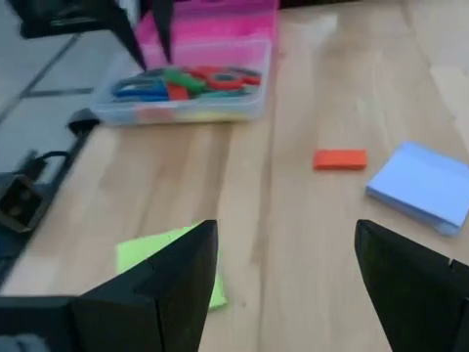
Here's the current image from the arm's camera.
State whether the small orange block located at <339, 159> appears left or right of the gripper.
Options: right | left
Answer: right
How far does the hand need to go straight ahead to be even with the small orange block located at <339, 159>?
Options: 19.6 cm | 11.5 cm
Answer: 19.6 cm
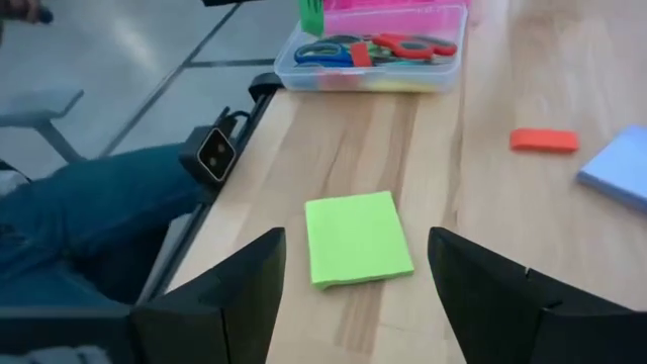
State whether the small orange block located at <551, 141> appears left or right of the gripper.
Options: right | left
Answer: right
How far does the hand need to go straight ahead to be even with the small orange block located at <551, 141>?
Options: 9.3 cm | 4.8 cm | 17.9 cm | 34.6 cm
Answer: 17.9 cm
